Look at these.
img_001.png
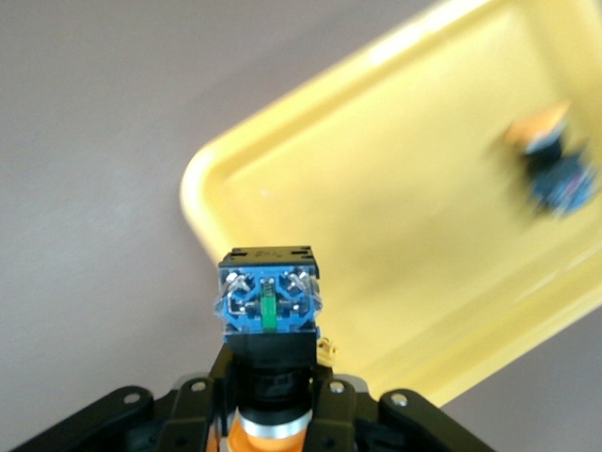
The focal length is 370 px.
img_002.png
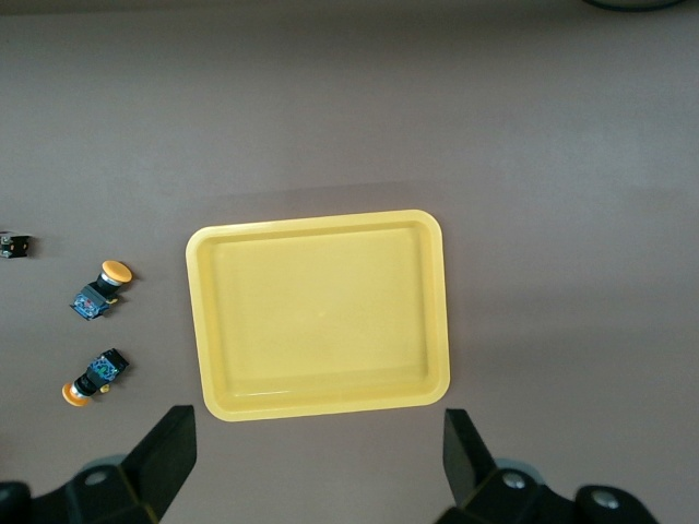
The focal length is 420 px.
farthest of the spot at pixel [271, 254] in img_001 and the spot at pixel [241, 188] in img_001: The spot at pixel [241, 188] in img_001.
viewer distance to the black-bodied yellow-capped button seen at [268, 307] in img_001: 12.4 cm.
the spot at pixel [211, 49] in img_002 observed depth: 55.2 cm.
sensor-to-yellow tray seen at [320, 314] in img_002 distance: 58.7 cm.
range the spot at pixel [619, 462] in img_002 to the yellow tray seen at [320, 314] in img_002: 49.0 cm.
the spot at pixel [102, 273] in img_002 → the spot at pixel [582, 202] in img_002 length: 65.5 cm.
